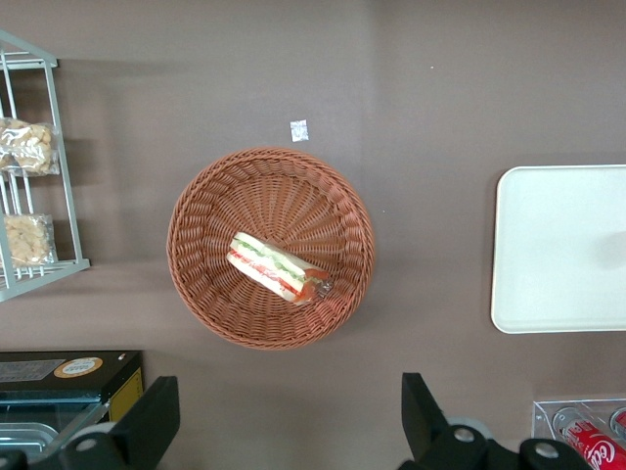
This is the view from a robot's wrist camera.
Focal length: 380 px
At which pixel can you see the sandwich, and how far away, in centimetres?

(276,267), 50.0 centimeters

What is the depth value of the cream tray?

59.1 centimeters

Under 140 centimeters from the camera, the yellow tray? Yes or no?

This photo doesn't show any yellow tray.

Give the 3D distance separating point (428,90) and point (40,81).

57.2 centimeters

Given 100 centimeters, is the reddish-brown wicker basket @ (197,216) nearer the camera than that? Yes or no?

yes

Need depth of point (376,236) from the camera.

59.3 centimeters

